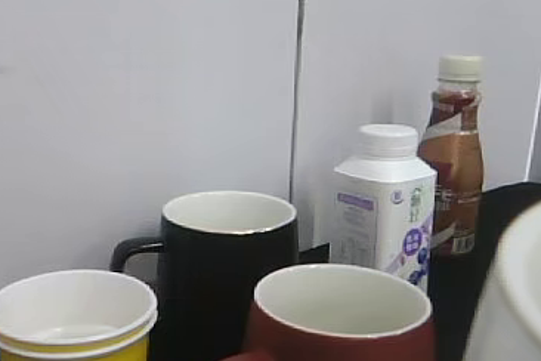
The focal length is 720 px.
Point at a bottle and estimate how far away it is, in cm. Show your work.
Pixel: (383, 187)
Edge pixels: (334, 201), (431, 208)
Size in the image = sqrt((431 - 334)**2 + (208 - 201)**2) = 97 px
Real size ~ 6.7 cm
Depth = focal length * real size / size in the image = 720 * 6.7 / 97 = 49.7 cm
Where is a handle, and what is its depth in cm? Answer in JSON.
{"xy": [133, 246], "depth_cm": 43.5}
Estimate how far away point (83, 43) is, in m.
0.433
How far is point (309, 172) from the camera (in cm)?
60.3
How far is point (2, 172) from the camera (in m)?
0.420
